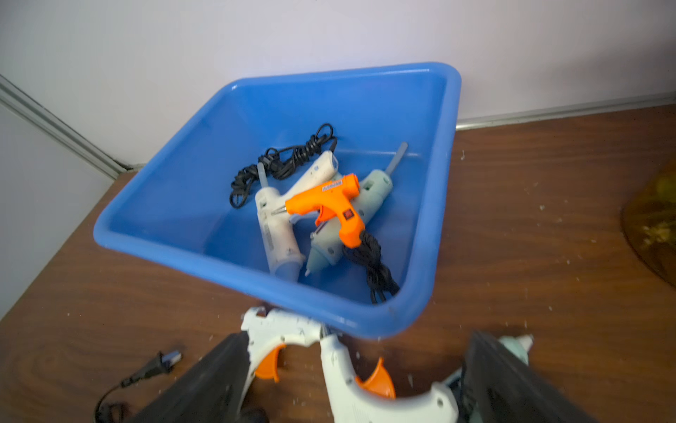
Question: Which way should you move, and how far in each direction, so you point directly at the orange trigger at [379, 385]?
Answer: 0.9in to the right and 5.5in down

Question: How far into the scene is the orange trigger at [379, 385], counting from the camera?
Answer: roughly 8.5in

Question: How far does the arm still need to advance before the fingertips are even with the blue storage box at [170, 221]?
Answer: roughly 9.7in

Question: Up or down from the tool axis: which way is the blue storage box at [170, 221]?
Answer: down

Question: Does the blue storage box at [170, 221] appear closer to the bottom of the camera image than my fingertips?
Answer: no

